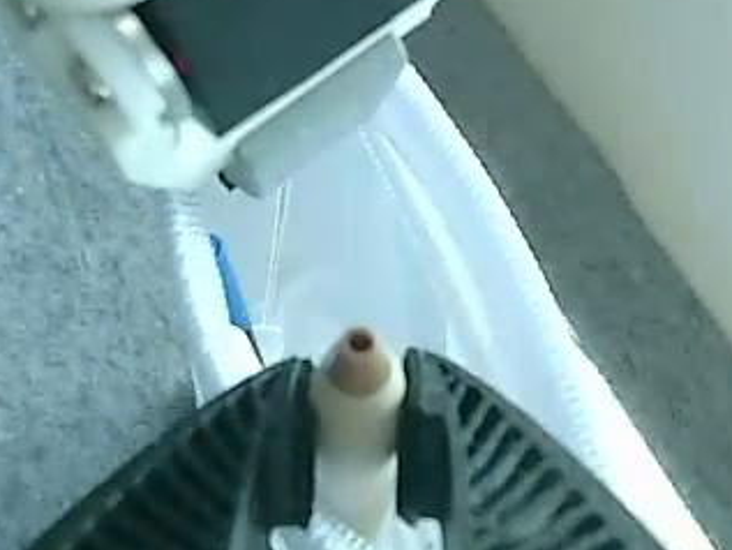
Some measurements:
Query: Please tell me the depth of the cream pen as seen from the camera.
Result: 5.1 in
